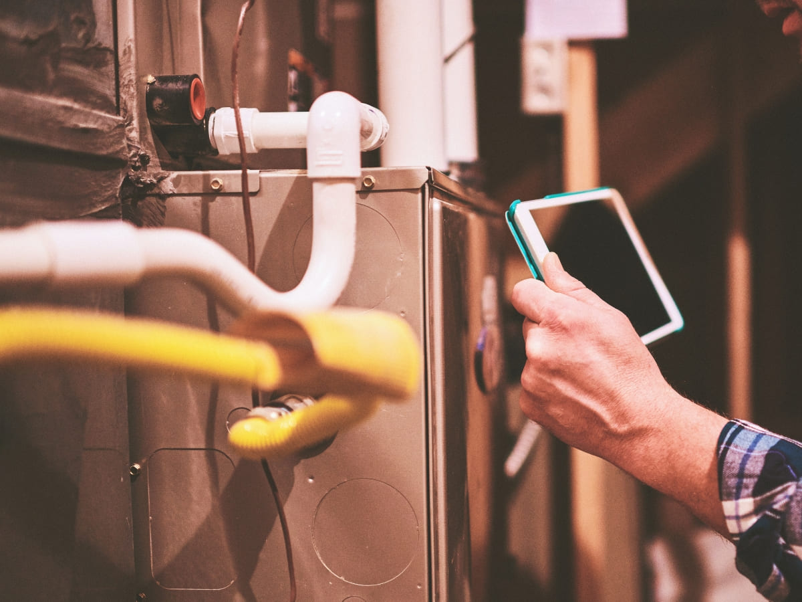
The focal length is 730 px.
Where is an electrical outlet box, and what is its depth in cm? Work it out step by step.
Position in the image: (544, 76)
Endpoints: (543, 114), (545, 39)
Size in pixels = sqrt((545 - 543)^2 + (114 - 39)^2) = 75 px
Actual size ≈ 10.9 cm
Distance from the camera = focal length * actual size / size in pixels = 730 * 10.9 / 75 = 106.1 cm
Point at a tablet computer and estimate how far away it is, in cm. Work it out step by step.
Position in the image: (597, 253)
Endpoints: (516, 201), (682, 324)
Size in pixels = sqrt((682 - 516)^2 + (324 - 201)^2) = 207 px
Actual size ≈ 20.0 cm
Distance from the camera = focal length * actual size / size in pixels = 730 * 20.0 / 207 = 70.5 cm
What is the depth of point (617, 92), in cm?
135.9
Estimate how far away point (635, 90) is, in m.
1.349
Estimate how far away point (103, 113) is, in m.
0.559
